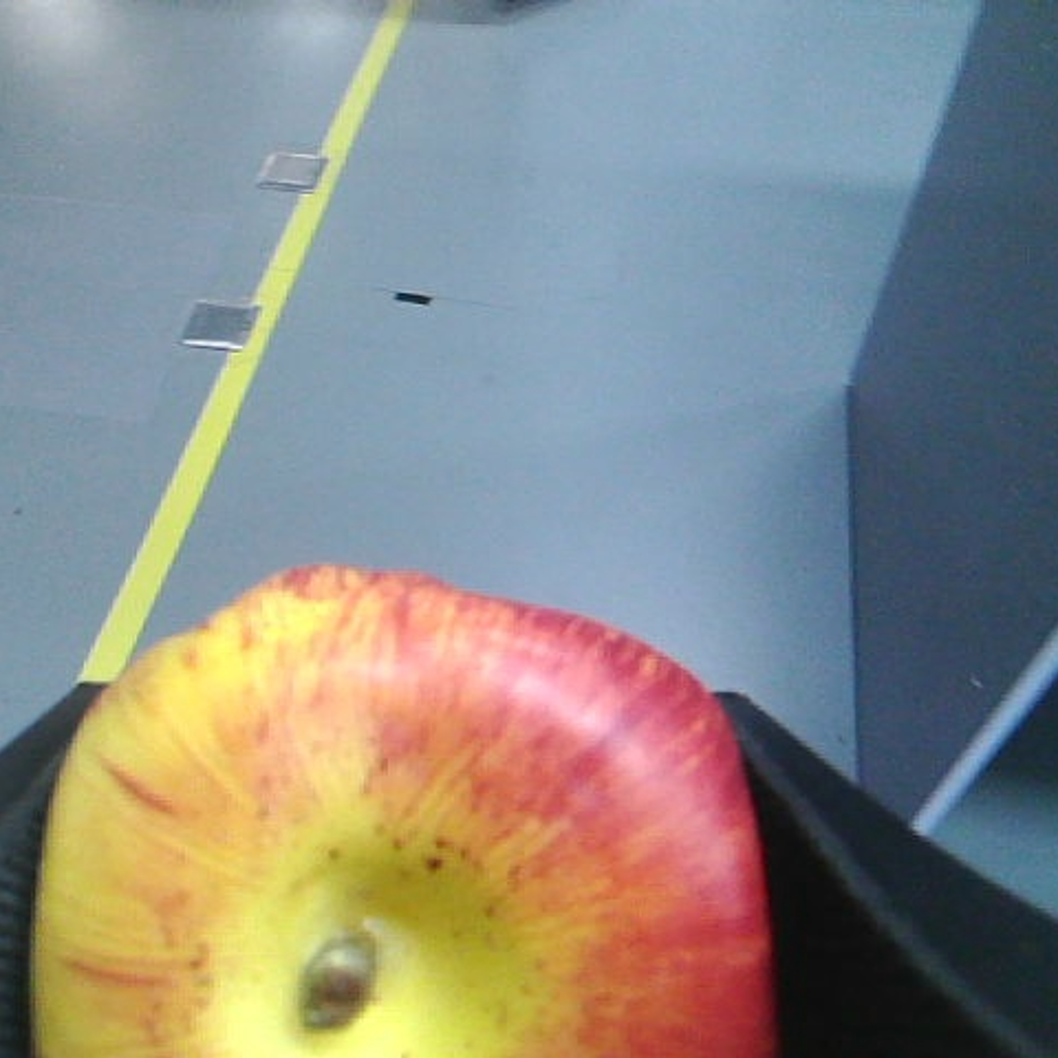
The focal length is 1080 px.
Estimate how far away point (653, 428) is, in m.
1.657
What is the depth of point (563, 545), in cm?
153.2
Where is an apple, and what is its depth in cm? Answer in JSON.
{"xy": [386, 814], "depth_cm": 9.3}
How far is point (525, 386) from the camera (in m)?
1.729
